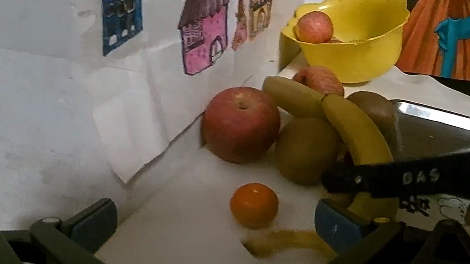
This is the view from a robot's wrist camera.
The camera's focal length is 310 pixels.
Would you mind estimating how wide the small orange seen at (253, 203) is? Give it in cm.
Just about 3.3 cm.
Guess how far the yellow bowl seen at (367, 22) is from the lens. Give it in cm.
It's 50.1 cm away.
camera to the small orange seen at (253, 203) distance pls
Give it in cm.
About 20.2 cm from the camera.
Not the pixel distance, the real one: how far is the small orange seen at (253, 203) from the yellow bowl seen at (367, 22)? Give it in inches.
Somewhere around 18.2 in.
